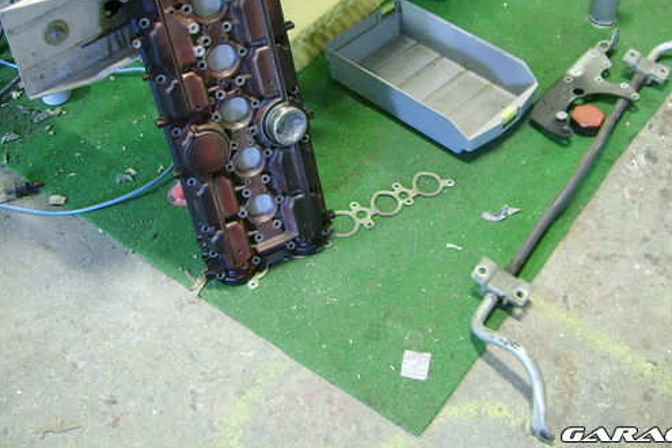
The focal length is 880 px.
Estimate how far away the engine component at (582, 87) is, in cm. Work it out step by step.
Endpoints: (617, 29), (535, 125)
True size: about 26.2 cm
Size in pixels = sqrt((617 - 535)^2 + (125 - 29)^2) = 126 px
Depth = focal length * true size / size in pixels = 880 * 26.2 / 126 = 183.0 cm
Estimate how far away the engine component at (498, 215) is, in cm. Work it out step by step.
Endpoints: (483, 219), (519, 208)
True size: about 6.8 cm
Size in pixels = sqrt((519 - 483)^2 + (219 - 208)^2) = 38 px
Depth = focal length * true size / size in pixels = 880 * 6.8 / 38 = 157.5 cm
